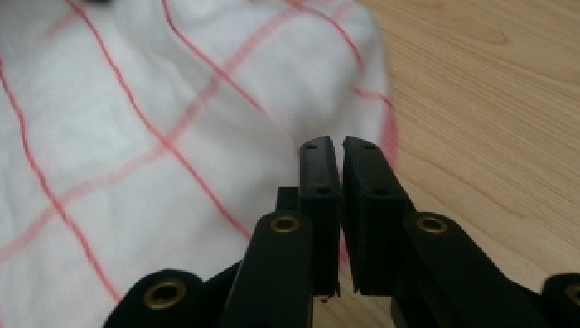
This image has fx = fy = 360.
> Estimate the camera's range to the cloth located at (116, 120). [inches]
6.6 in
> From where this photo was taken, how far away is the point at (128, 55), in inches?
7.1 in
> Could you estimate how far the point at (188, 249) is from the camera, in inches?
5.0 in
